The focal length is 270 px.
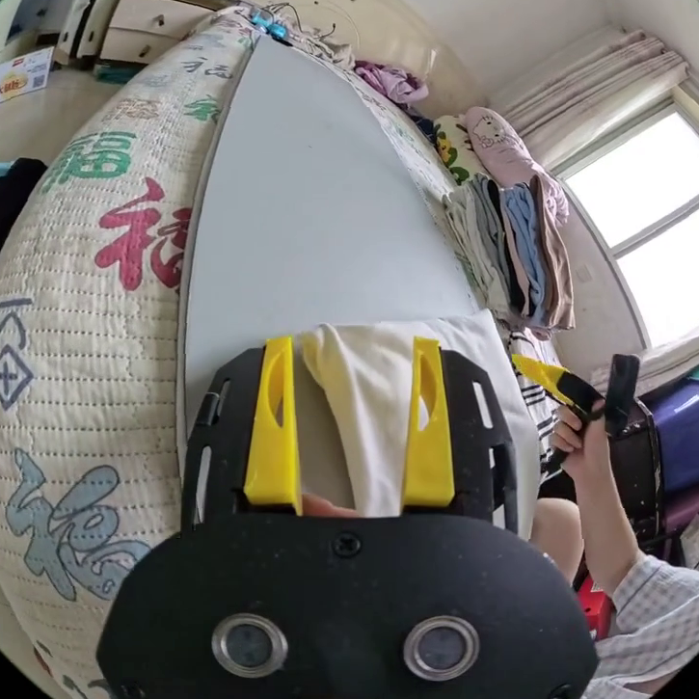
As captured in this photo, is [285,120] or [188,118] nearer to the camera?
[188,118]

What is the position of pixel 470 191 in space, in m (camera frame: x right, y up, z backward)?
(0.405, 0.520, -0.749)

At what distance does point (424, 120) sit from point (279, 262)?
7.363 ft

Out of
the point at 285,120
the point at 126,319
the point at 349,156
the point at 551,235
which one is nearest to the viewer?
the point at 126,319

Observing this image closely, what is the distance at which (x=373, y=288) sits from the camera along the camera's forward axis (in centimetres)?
32.9

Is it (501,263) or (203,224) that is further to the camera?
(501,263)

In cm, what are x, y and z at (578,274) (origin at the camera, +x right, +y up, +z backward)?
(171.0, 53.0, -152.3)

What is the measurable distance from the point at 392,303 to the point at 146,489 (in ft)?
1.036

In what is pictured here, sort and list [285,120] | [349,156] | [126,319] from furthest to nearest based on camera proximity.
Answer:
[349,156] > [285,120] > [126,319]

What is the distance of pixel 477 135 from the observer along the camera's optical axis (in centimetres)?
133.7

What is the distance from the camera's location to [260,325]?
0.695 ft

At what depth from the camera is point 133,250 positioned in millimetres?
173

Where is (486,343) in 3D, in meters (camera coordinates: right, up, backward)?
(0.185, 0.006, -0.339)

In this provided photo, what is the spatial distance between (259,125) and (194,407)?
42.6cm

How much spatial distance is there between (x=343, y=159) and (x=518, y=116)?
8.171 feet

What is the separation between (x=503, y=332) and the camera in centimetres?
67.5

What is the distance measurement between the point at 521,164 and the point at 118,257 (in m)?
1.848

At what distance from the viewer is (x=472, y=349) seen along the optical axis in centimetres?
31.7

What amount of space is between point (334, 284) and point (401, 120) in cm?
165.4

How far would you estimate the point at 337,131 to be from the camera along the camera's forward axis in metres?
0.504

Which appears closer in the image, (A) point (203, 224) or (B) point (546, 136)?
(A) point (203, 224)

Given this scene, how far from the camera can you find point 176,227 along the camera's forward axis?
206mm

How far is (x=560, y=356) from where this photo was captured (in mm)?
1549
